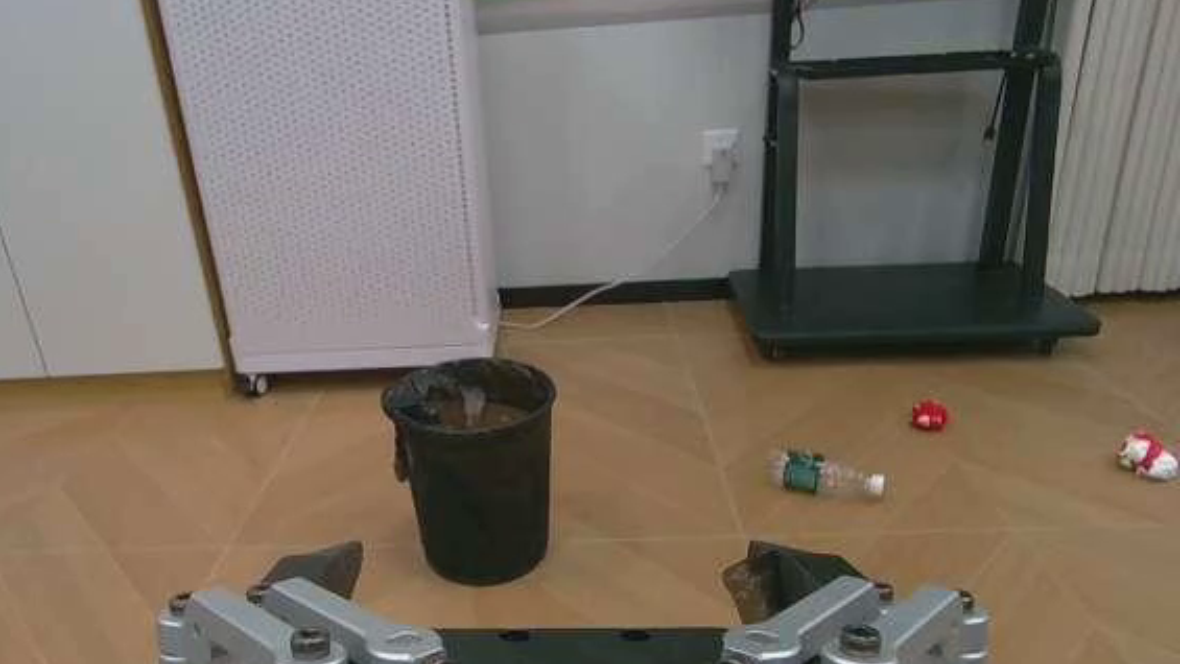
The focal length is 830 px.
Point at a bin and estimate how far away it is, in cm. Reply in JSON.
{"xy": [470, 470], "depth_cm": 108.2}
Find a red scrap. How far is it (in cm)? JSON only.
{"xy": [930, 414], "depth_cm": 147.6}
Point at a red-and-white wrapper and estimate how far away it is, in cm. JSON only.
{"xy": [1147, 456], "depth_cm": 129.3}
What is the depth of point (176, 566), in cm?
126.3
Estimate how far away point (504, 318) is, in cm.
211.6
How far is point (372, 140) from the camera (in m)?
1.55
